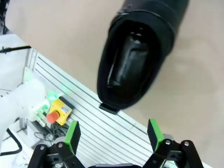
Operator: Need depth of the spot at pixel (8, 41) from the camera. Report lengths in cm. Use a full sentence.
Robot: The distance from the camera to the spot at pixel (8, 41) is 106.2 centimeters.
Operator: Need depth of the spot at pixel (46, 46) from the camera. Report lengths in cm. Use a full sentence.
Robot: The distance from the camera to the spot at pixel (46, 46) is 26.4 centimeters.
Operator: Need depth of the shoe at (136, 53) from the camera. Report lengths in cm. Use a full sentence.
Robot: The distance from the camera to the shoe at (136, 53) is 14.2 centimeters.
